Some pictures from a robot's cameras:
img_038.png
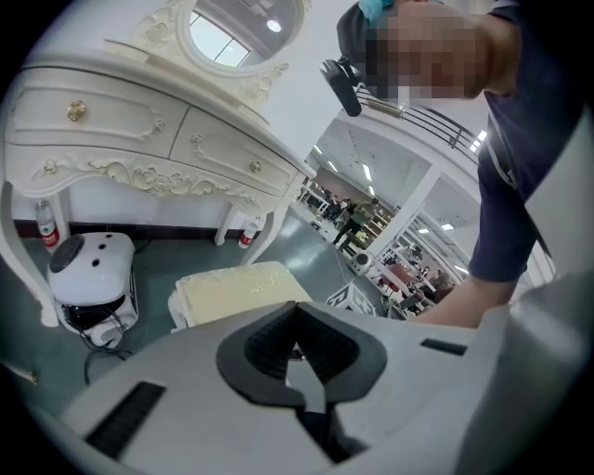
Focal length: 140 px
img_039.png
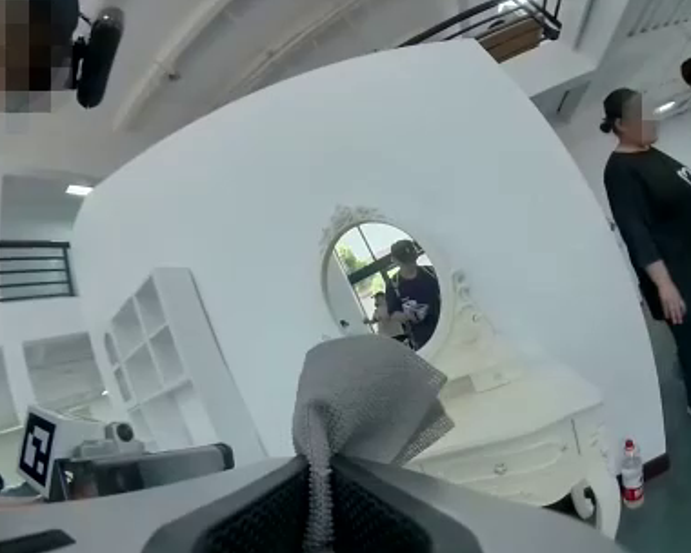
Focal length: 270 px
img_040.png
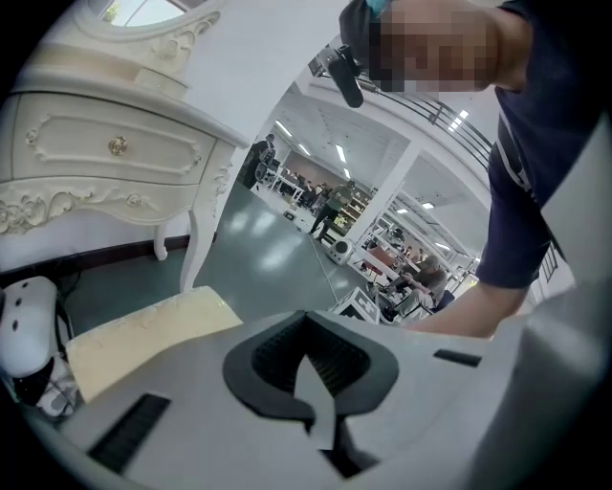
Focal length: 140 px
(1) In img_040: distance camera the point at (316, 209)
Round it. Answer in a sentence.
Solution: From the lens, the point at (316, 209) is about 18 feet away.
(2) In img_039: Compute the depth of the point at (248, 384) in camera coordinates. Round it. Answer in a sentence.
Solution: The camera sees the point at (248, 384) at a depth of 4 feet.
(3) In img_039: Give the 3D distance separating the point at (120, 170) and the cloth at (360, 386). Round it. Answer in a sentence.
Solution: The distance separating the point at (120, 170) and the cloth at (360, 386) is roughly 9 feet.
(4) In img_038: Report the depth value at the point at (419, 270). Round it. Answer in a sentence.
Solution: The point at (419, 270) lies at roughly 6 feet from the camera.
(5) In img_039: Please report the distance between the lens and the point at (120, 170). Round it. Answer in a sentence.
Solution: The camera is separated from the point at (120, 170) by 6 feet.
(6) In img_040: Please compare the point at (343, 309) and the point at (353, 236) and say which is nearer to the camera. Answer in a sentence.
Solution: The point at (343, 309) and the point at (353, 236) differ in depth, and the closer of them is the point at (343, 309).
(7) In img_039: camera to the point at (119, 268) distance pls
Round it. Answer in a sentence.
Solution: The point at (119, 268) is at a depth of 6 feet.
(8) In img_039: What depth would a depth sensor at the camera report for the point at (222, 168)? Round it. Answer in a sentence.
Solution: The scene depth at the point at (222, 168) is 5 feet.
